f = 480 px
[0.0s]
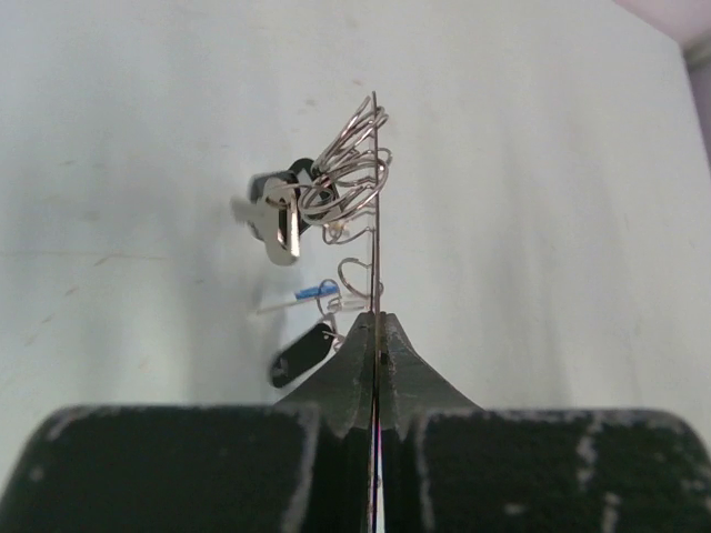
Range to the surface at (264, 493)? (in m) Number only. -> 0.032
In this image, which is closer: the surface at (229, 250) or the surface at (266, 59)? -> surface at (229, 250)
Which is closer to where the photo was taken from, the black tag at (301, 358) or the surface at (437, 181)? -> black tag at (301, 358)
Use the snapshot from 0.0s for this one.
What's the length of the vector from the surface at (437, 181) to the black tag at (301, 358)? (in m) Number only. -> 0.178
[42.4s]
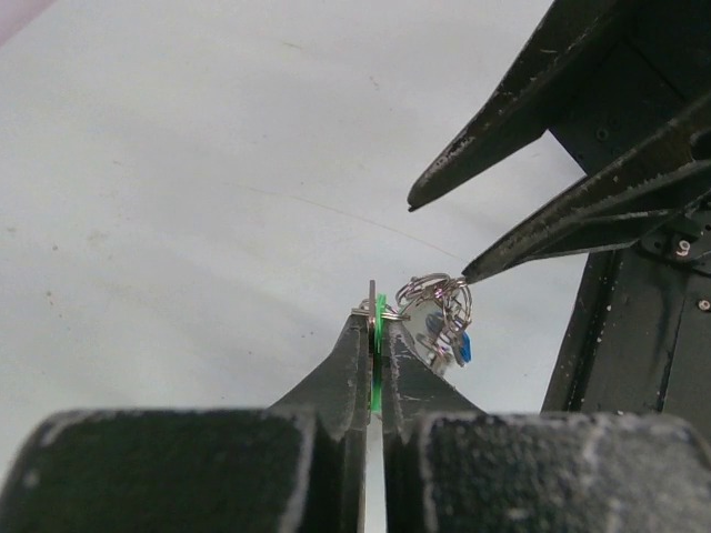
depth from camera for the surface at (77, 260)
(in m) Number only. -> 0.452
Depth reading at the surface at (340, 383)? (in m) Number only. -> 0.091
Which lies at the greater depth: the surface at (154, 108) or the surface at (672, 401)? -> surface at (154, 108)
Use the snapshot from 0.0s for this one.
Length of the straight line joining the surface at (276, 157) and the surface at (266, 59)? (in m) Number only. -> 0.069
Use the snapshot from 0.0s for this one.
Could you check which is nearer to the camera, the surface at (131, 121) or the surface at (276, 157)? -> surface at (131, 121)
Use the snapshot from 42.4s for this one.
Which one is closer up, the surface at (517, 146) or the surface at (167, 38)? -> surface at (517, 146)
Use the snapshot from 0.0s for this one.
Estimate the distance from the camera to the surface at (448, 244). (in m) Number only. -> 0.359
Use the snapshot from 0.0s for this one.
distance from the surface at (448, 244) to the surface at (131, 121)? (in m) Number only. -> 0.222
